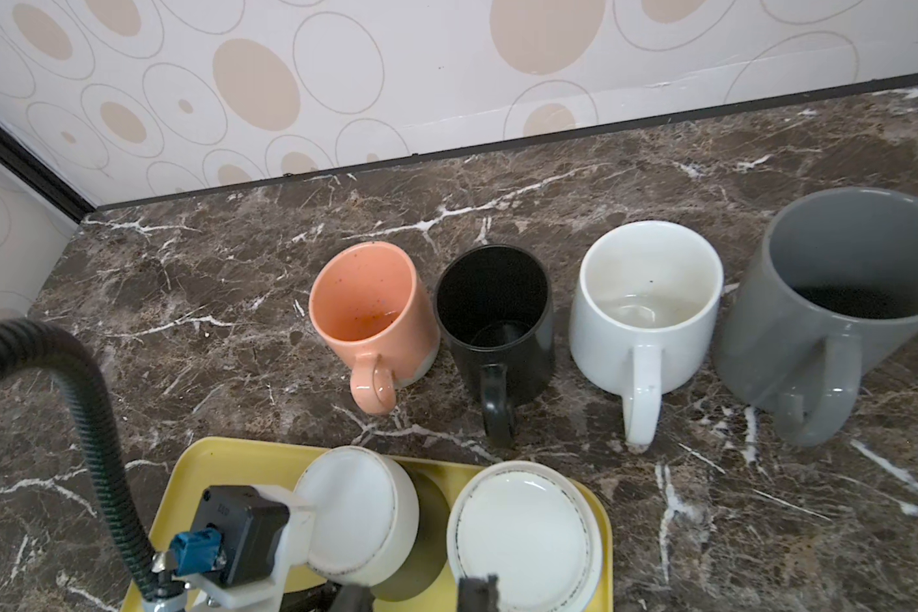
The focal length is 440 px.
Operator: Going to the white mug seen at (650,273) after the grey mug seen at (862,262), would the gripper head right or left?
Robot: left
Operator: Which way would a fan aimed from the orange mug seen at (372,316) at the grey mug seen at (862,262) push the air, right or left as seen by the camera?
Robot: right
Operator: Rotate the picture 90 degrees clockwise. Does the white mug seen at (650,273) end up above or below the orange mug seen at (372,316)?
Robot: below
